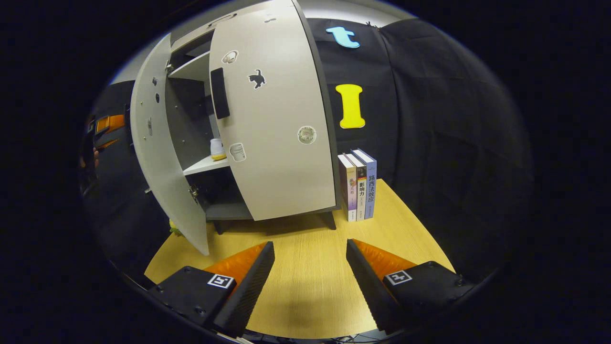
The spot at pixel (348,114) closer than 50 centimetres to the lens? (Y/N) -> N
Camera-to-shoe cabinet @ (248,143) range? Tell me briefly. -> About 33.0 centimetres from the camera.
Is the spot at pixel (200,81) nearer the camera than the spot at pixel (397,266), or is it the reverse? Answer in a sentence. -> The spot at pixel (397,266) is closer.
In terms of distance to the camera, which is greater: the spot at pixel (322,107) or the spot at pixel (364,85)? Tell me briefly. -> Probably the spot at pixel (364,85).
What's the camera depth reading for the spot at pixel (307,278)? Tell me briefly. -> Close to 33.6 centimetres.
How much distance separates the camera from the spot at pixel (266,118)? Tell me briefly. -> Close to 30.9 centimetres.
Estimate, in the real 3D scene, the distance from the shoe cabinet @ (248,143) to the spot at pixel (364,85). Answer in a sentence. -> I'd say 76.4 centimetres.
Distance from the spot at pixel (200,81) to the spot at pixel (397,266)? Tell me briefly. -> ~90.6 centimetres
